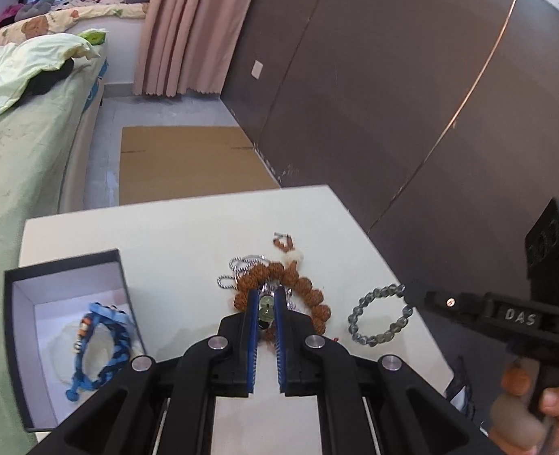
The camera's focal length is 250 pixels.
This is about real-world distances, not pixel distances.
straight-line distance the point at (439, 104) to the point at (271, 99): 83.7cm
which nearer the point at (271, 99) or the point at (203, 83): The point at (271, 99)
estimated depth of the point at (439, 104): 50.5cm
the point at (225, 95) observed depth: 154.3cm
deeper of the point at (404, 38) and the point at (130, 306): The point at (404, 38)
the point at (74, 200) depth (from camera): 46.6cm
